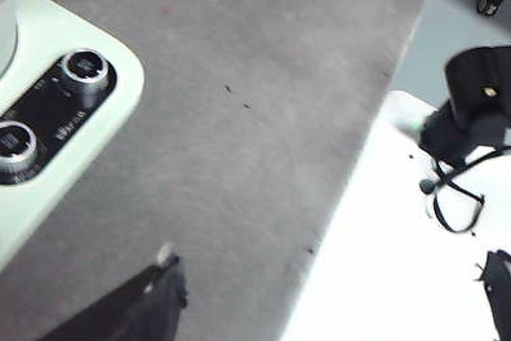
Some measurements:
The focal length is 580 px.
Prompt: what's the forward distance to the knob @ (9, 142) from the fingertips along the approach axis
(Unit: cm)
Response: 28.0cm.

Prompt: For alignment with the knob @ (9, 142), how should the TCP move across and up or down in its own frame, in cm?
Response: Left by 22.9cm / down by 8.2cm.

